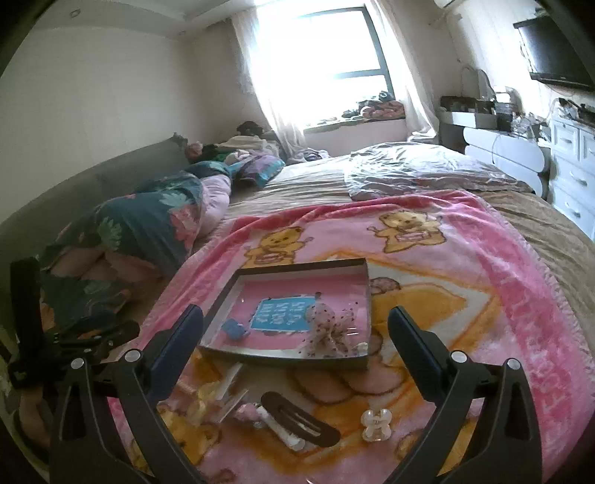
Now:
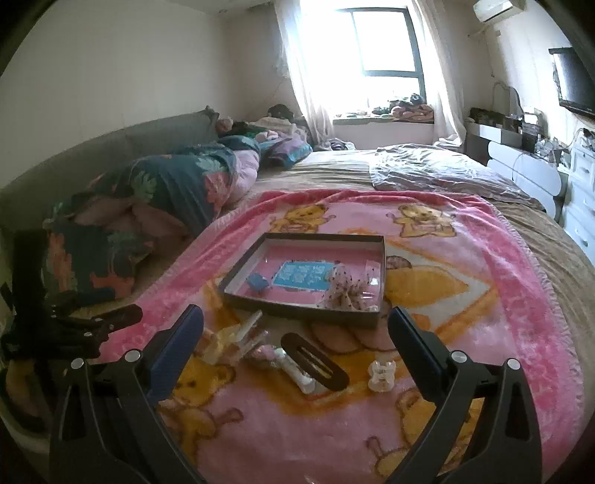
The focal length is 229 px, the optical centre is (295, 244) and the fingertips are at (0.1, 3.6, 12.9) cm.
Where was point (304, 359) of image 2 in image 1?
[288, 418]
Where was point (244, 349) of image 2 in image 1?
[226, 408]
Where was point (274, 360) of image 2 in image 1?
[258, 420]
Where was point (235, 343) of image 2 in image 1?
[216, 402]
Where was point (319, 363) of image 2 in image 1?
[305, 421]
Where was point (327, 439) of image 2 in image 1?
out of view
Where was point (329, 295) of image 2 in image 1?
[310, 339]
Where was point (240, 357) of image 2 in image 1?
[223, 417]
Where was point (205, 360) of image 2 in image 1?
[190, 421]
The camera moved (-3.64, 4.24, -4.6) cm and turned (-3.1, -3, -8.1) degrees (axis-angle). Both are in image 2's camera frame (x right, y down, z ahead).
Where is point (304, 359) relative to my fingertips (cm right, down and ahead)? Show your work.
Same point in image 1: (288, 418)
Lens distortion: too large to triangulate
Estimated depth: about 26.5 cm
Right of the camera: about 1.2 cm
Down from the camera: about 14.5 cm
From the fingertips = (right, down, depth) - fingertips = (1.2, 14.5, 26.5) - (0.1, 3.6, 12.9) = (1.1, 10.9, 13.6) cm
If I closed now, would that point be between the fingertips? no
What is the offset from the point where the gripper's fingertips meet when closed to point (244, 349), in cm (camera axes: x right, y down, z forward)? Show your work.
Same point in image 1: (226, 408)
Lens distortion: too large to triangulate
Estimated depth: about 30.0 cm
Right of the camera: about -7.3 cm
Down from the camera: about 15.1 cm
From the fingertips = (right, down, depth) - fingertips = (-7.3, 15.1, 30.0) - (0.1, 3.6, 12.9) = (-7.4, 11.5, 17.1) cm
If I closed now, would that point be between the fingertips? no
